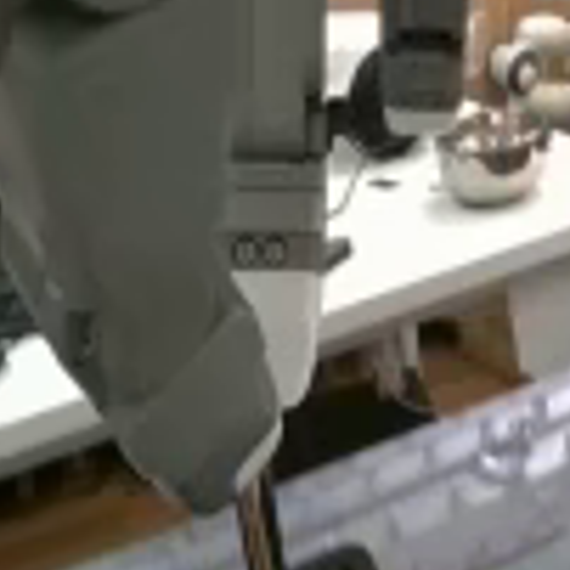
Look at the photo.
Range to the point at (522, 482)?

About 27.8 centimetres from the camera.

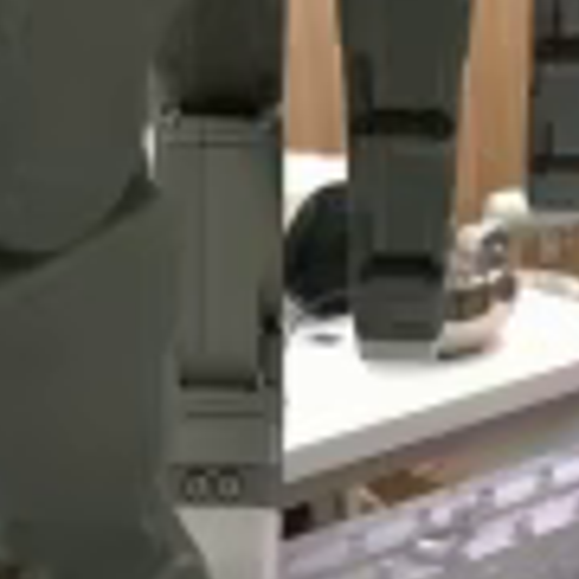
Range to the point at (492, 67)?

About 283.1 centimetres from the camera.

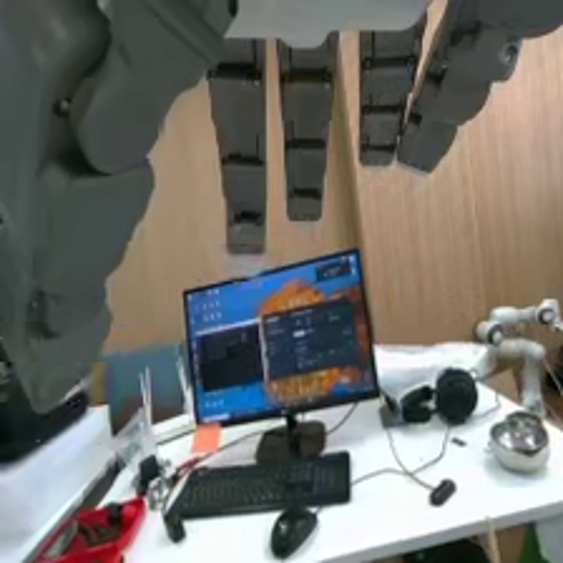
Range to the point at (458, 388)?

About 91.4 centimetres from the camera.

